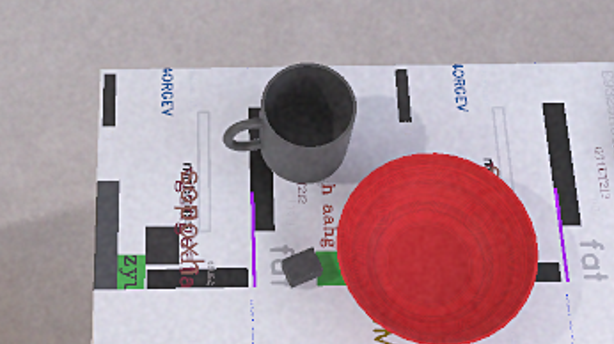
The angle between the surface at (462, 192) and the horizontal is 51 deg.
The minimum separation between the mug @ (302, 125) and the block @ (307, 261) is 7 centimeters.
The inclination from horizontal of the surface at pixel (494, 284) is 42 deg.
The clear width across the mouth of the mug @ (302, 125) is 8 centimeters.
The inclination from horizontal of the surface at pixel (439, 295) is 1 deg.
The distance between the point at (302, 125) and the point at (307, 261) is 15 centimeters.
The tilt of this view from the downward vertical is 21 deg.
